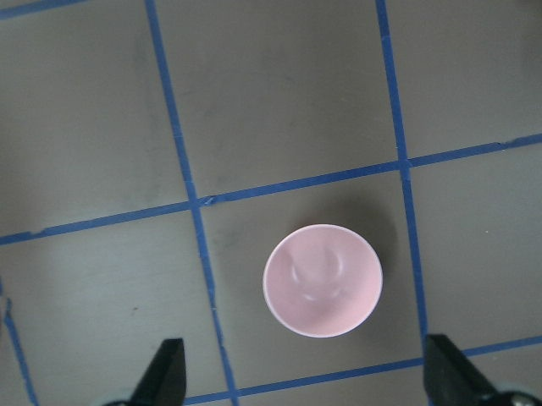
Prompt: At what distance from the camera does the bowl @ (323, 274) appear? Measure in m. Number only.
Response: 0.446

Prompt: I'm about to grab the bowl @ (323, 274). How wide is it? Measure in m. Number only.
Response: 0.121

